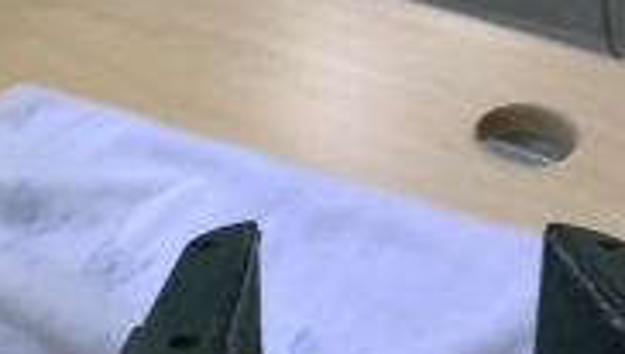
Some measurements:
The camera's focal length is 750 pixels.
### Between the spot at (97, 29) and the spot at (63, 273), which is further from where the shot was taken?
spot at (97, 29)

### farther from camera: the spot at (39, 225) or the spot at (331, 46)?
spot at (331, 46)

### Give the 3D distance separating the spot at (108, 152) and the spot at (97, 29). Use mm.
131

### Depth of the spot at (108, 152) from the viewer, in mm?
382

